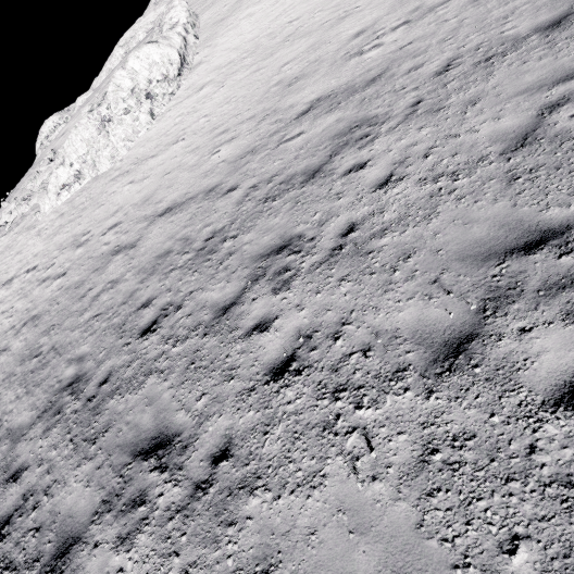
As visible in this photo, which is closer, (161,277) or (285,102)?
(161,277)

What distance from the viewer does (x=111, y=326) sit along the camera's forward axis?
28.9ft

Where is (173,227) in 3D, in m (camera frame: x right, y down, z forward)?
(-3.50, -1.82, 10.83)

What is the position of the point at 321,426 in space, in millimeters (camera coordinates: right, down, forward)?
(398, 1614, 3971)

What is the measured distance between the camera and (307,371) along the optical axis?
4609 mm

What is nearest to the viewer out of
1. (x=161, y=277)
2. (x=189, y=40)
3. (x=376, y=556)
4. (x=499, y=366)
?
(x=376, y=556)

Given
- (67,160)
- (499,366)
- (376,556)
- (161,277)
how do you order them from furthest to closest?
(67,160) > (161,277) > (499,366) > (376,556)

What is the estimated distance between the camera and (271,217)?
801cm

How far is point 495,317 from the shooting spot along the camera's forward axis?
3.76 metres

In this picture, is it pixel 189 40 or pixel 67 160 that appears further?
pixel 189 40

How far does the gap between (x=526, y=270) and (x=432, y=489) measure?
265cm

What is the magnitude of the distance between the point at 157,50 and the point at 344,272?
60.9 ft

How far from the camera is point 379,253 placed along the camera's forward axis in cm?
544

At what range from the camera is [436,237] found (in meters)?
5.06

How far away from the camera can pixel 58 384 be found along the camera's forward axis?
8.38m

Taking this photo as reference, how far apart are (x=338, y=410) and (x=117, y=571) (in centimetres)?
326

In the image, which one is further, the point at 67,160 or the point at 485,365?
the point at 67,160

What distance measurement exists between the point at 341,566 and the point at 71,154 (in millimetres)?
22170

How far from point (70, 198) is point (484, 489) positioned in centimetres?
2249

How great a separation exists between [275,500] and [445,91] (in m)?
8.54

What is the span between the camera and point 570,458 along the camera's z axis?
268 cm

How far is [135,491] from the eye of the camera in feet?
15.7

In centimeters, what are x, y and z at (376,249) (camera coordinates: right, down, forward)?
(144, -59, 555)
